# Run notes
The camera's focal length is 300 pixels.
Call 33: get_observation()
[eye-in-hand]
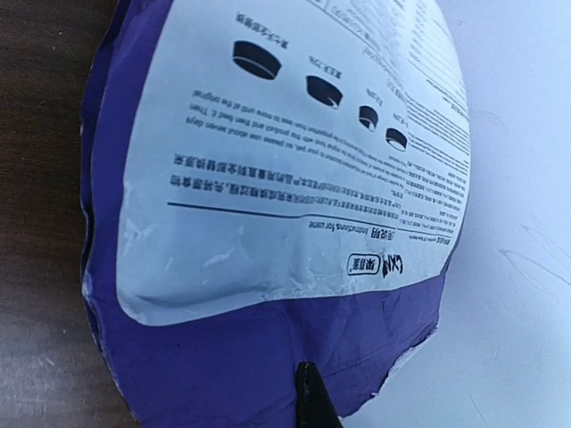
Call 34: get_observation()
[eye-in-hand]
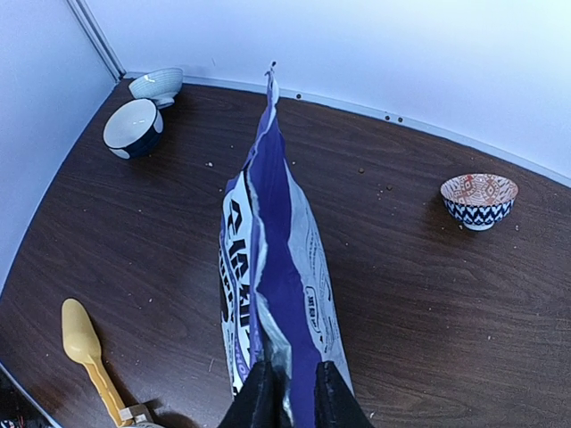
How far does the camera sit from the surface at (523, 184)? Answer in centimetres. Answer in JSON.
{"answer_cm": 43.5}
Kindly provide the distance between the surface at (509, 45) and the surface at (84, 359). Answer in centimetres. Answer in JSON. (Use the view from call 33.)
{"answer_cm": 46.9}
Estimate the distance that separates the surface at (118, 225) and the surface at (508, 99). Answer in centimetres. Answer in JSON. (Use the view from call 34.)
{"answer_cm": 68.2}
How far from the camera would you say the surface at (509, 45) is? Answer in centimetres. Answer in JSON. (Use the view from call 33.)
{"answer_cm": 24.6}
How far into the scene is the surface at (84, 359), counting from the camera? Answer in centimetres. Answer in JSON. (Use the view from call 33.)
{"answer_cm": 12.5}
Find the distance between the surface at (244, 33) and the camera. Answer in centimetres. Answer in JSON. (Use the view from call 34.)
{"answer_cm": 46.7}
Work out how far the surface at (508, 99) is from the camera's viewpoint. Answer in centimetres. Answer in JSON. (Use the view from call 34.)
{"answer_cm": 38.0}
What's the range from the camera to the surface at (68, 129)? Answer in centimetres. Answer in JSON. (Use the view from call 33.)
{"answer_cm": 12.0}
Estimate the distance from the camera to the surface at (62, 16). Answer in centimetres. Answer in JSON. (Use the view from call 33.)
{"answer_cm": 10.6}
